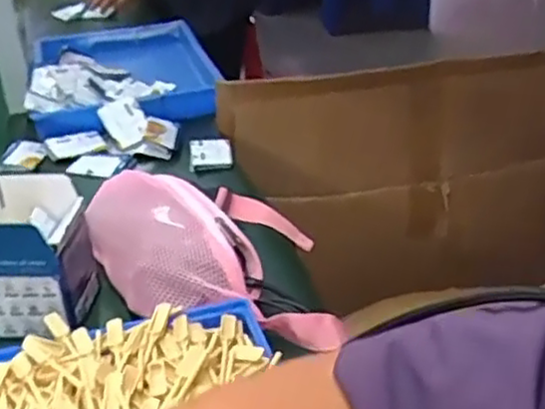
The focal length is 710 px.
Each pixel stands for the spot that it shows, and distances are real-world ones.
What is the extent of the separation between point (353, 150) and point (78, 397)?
730 mm

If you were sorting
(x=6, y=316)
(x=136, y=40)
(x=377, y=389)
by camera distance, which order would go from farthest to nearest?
(x=136, y=40) → (x=6, y=316) → (x=377, y=389)

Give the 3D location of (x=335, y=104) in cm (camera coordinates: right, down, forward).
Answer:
(9.1, -14.6, 104.1)

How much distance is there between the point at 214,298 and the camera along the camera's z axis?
615mm

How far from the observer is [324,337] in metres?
0.598

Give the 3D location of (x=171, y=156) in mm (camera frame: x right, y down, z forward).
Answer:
(-134, -65, 953)

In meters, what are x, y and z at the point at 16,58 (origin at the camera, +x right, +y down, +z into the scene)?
(-0.382, -0.218, 1.060)

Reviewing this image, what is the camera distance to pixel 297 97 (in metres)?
1.020

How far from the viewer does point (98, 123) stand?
3.239 ft

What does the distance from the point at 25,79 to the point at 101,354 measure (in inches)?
25.41

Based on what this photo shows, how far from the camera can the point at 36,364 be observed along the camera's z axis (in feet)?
1.780

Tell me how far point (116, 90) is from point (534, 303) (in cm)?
88.7

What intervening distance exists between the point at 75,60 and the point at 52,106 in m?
0.110

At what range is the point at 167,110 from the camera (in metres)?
1.031

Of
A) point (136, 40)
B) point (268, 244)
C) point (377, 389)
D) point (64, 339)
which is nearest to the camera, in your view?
point (377, 389)

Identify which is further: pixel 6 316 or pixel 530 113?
pixel 530 113

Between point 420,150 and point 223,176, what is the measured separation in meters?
0.416

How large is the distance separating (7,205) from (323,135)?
1.863 feet

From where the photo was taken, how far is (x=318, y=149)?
1.150 meters

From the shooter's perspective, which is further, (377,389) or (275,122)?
(275,122)

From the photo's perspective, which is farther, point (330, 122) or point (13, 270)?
point (330, 122)

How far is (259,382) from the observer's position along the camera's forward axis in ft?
0.931

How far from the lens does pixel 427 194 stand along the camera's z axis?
1106mm
